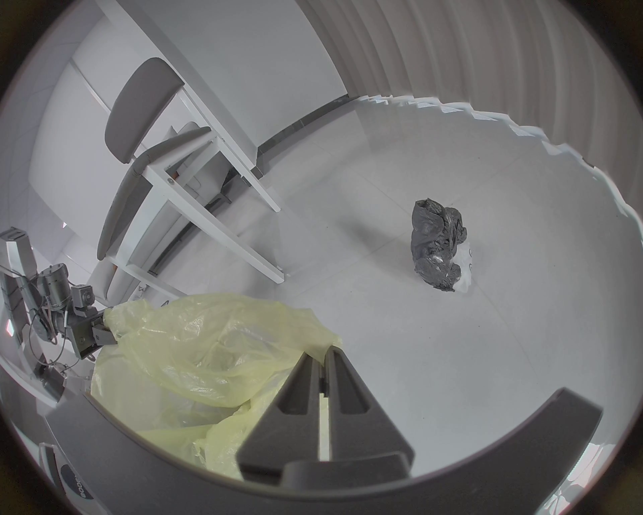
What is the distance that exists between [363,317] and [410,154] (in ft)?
1.979

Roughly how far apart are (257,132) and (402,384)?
209.8 centimetres

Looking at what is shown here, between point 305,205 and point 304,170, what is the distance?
332 millimetres

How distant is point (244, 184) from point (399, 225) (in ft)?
4.312

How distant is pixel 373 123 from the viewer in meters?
0.858

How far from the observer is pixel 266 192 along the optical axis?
674 mm

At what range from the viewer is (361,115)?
1039mm

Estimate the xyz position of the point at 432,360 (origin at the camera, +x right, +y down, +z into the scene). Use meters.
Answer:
(0.196, 0.176, 0.241)

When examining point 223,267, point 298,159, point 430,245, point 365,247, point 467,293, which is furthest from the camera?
point 298,159

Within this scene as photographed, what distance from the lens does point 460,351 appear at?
22.4 centimetres

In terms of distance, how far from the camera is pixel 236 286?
0.610m

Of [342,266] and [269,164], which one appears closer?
[342,266]

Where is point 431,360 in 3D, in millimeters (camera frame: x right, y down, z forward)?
(194, 176, 243)

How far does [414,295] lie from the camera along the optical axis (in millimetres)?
316

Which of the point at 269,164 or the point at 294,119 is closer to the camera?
the point at 269,164

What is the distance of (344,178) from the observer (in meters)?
0.648

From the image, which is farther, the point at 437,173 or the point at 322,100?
the point at 322,100

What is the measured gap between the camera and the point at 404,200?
1.474ft

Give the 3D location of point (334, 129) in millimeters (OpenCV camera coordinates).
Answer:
(108, -929, 1075)

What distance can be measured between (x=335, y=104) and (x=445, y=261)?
2.065 metres

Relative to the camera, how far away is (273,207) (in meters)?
0.726

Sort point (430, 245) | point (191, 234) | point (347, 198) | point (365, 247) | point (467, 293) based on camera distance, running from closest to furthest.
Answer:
point (430, 245) → point (467, 293) → point (365, 247) → point (347, 198) → point (191, 234)

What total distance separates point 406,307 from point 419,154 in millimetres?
556
